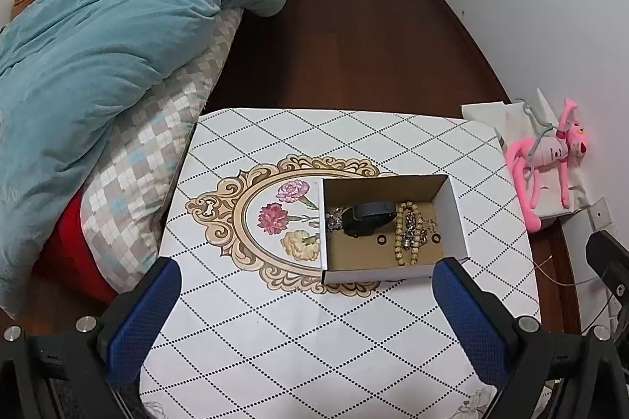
Find a blue duvet and give the pixel.
=> (68,79)
Give a pixel on a pink plush toy, and its distance along the optical axis in cm.
=> (546,155), 71.3 centimetres
width of the black watch?
=> It's about 7.3 centimetres across.
At which pixel can you see a diamond-pattern cloth, and how far away, in cm?
=> (302,353), 33.1 centimetres
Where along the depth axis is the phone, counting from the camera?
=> This photo doesn't show any phone.
